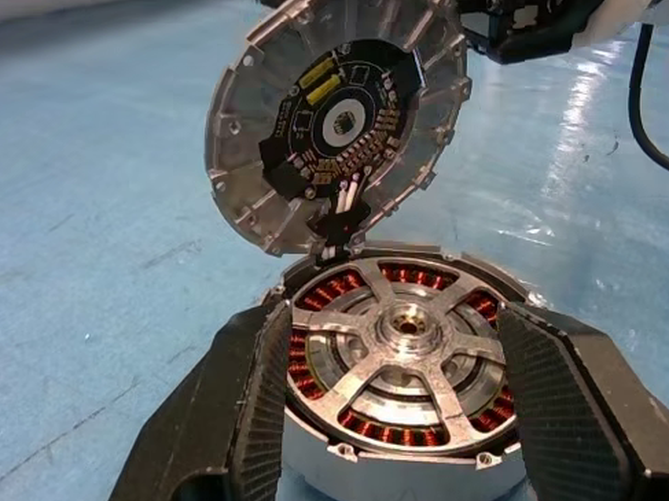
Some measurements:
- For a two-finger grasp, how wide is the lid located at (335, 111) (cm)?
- ~8.2 cm.
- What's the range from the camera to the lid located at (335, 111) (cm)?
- ~14.8 cm.
